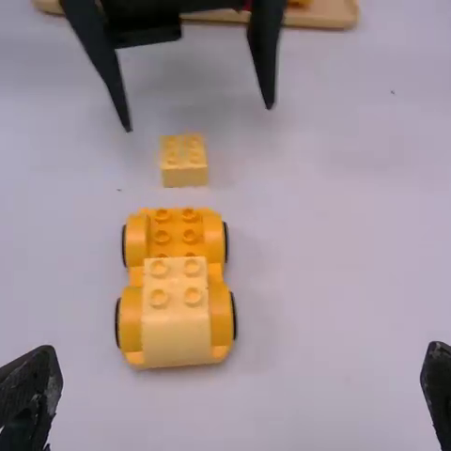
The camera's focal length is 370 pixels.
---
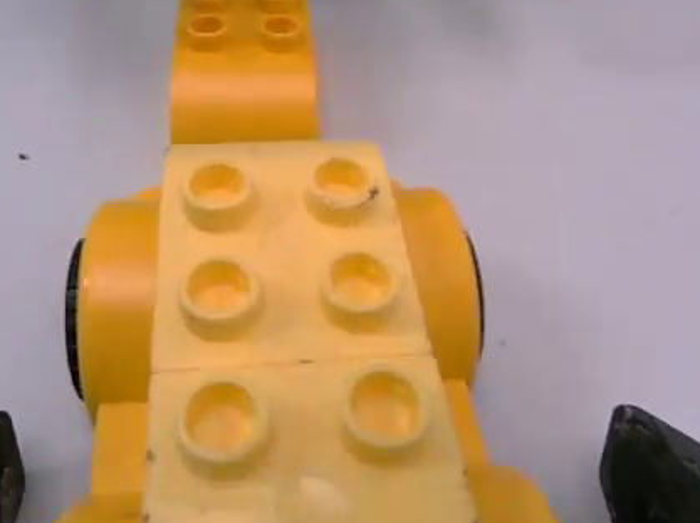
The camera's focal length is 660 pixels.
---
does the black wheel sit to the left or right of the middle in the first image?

left

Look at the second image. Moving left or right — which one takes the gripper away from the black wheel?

right

